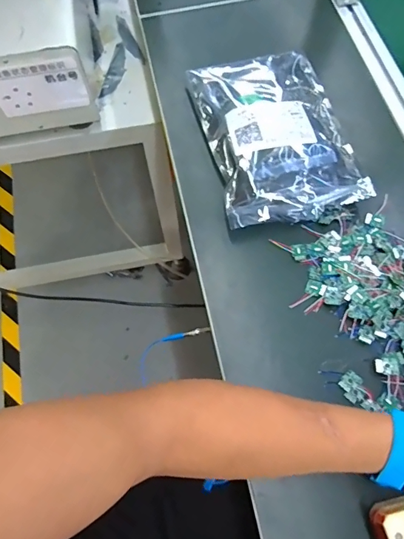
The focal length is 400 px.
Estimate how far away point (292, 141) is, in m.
0.486
